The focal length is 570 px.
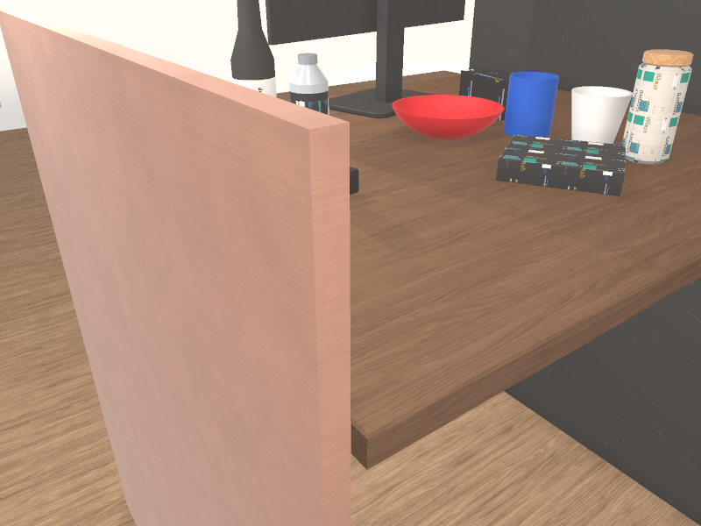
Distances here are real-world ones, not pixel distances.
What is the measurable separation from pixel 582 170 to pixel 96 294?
68.6 centimetres

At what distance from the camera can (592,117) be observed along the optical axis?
2.834ft

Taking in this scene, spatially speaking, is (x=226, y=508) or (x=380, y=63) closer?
(x=226, y=508)

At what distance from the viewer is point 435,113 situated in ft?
3.379

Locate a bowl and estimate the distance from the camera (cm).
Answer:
[447,110], 103.1 cm

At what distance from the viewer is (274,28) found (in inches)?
35.83

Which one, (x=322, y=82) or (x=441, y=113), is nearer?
(x=322, y=82)

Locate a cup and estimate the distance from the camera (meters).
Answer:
(598, 113), 0.857 meters

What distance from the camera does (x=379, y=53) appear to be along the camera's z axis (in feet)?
3.631

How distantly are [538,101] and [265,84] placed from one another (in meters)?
0.435

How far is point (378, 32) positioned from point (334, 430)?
94.4 cm

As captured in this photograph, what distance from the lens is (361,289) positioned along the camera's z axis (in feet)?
1.663

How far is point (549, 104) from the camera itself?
0.925 meters

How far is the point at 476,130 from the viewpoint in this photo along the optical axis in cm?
91.1

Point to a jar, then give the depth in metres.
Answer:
(656, 105), 0.779 metres

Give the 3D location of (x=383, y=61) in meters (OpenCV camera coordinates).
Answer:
(0.063, -0.389, 1.109)

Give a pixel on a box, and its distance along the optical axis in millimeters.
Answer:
(563, 164), 723 millimeters

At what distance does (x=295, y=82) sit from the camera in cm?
88.2

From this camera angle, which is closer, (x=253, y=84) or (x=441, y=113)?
(x=253, y=84)

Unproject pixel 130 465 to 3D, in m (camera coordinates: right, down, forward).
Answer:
(-0.411, 0.378, 1.074)

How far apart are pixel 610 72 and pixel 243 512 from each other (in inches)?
44.49
